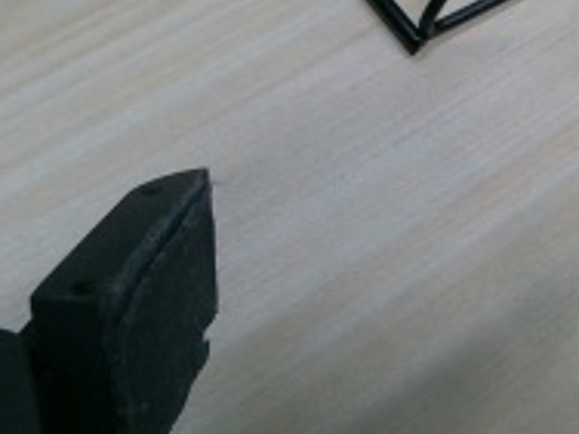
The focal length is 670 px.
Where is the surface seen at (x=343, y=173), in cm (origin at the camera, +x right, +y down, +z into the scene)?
(1.2, -0.9, 14.5)

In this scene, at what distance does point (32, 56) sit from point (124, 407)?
11.2 centimetres

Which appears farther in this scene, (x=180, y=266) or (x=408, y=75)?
(x=408, y=75)

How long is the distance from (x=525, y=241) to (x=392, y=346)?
0.04 meters

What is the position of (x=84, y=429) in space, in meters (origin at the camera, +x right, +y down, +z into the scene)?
(-0.020, 0.021, 0.071)

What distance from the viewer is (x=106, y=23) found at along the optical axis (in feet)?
0.53

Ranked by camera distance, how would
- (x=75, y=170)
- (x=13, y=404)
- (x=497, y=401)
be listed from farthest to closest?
1. (x=75, y=170)
2. (x=497, y=401)
3. (x=13, y=404)

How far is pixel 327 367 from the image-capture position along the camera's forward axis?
130 mm

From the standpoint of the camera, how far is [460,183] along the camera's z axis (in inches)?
5.64

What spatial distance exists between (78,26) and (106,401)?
11.5 centimetres

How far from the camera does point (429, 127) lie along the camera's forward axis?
14.9 cm

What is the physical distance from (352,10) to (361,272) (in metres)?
0.07

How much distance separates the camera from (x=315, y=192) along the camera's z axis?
0.14 m

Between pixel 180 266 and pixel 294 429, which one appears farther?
pixel 294 429

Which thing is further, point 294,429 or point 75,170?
point 75,170

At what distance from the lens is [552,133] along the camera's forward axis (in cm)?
14.7

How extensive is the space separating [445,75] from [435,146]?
2.0 centimetres

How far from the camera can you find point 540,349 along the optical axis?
129mm

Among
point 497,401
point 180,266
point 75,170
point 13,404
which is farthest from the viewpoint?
point 75,170

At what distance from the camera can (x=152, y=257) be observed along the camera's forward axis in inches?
2.99

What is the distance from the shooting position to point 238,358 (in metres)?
0.13

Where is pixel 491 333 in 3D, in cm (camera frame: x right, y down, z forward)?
(4.0, 2.3, 13.1)

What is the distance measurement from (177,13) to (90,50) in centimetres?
2.2
